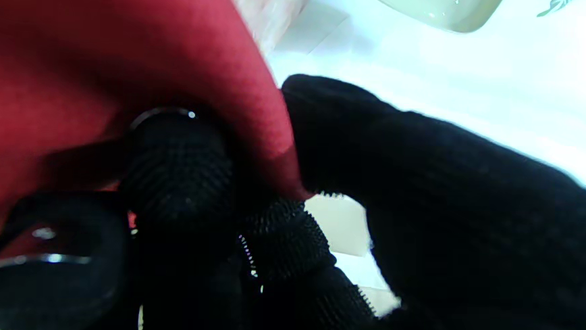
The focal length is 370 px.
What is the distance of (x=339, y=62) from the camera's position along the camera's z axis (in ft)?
2.055

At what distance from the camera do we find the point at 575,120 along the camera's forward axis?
616 mm

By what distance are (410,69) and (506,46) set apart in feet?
0.552

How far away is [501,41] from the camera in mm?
648

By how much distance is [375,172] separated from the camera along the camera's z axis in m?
0.069

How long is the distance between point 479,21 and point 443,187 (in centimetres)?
56.2

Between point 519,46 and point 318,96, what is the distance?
2.286 feet

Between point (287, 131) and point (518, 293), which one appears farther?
point (287, 131)

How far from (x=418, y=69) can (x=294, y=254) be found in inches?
22.97

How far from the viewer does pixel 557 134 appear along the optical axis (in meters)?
0.604

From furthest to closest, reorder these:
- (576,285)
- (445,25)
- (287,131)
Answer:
(445,25) > (287,131) > (576,285)

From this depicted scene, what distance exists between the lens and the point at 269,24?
0.538m

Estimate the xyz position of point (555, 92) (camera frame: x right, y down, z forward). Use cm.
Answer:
(41.1, -11.4, 62.6)

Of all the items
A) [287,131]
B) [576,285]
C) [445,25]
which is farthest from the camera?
[445,25]

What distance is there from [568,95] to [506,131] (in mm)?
129

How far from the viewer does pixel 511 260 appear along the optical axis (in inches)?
2.15

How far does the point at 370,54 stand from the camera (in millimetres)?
635

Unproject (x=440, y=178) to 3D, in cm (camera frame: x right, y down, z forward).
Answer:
(2.3, 0.2, 6.1)

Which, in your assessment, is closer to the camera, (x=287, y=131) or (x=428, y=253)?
(x=428, y=253)

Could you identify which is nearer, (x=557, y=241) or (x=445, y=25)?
(x=557, y=241)

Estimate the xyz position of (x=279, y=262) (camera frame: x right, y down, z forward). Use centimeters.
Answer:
(-0.4, 2.8, 10.4)

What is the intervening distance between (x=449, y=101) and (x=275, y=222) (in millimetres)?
566

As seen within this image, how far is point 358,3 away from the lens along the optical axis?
672 millimetres
